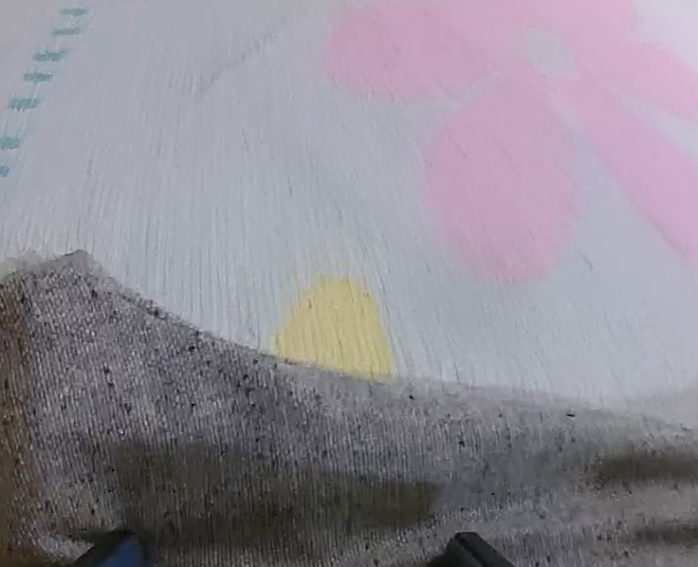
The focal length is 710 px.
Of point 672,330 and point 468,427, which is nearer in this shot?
point 468,427

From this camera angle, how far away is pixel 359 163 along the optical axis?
0.231 m

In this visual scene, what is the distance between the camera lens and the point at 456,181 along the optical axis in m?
0.236

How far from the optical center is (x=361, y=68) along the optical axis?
267mm

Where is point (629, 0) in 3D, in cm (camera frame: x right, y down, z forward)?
(17.5, -18.0, 39.2)

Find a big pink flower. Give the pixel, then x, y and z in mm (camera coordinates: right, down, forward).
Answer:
[547,130], at (79, -62, 271)

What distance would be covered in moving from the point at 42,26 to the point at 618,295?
0.764 ft

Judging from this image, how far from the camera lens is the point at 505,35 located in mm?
313

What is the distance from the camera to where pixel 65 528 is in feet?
0.373

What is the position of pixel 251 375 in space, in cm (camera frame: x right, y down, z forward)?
(-1.9, 1.8, 13.5)

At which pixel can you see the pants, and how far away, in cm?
[302, 471], 13.0 cm

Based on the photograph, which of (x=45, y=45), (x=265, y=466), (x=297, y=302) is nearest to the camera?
(x=265, y=466)

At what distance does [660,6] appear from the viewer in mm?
402

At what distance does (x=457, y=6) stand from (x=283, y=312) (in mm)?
209

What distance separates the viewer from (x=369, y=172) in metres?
0.229

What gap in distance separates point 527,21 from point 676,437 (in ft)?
0.778

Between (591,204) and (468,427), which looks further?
(591,204)

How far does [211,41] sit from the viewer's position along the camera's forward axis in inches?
10.19

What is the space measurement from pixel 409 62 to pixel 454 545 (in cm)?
20.3
